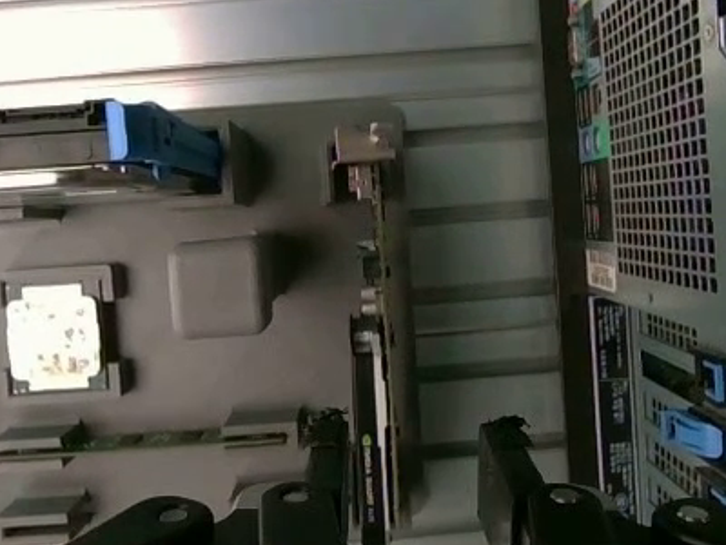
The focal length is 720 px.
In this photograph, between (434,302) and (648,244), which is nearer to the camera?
(648,244)

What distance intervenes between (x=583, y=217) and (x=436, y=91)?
0.309 ft

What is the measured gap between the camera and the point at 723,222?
209 millimetres

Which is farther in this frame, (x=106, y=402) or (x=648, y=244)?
(x=106, y=402)

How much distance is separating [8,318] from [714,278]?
0.988ft

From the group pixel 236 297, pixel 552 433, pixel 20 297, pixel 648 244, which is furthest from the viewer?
pixel 552 433

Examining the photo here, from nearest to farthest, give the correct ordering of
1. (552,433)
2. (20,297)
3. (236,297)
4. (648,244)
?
(236,297), (648,244), (20,297), (552,433)

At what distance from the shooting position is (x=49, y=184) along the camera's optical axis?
0.21 m

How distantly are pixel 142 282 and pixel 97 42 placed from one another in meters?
0.12

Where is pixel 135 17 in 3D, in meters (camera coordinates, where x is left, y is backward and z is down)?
(0.113, -0.349, -0.127)

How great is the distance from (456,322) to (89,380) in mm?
178

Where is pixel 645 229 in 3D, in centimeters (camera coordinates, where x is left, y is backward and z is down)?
(-10.8, -26.9, -1.6)

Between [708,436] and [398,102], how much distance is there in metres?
0.21

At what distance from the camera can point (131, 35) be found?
350 millimetres

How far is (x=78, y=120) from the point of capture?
0.658ft

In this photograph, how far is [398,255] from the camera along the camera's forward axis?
13.95 inches

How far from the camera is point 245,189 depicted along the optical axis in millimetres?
338

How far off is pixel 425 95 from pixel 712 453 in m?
0.21

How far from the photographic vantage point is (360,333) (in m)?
0.29

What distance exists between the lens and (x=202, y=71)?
351mm

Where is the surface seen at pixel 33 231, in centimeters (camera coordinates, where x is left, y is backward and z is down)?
(16.1, -35.0, -2.0)

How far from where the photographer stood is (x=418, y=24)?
1.140 feet

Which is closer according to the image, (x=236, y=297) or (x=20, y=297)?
(x=236, y=297)
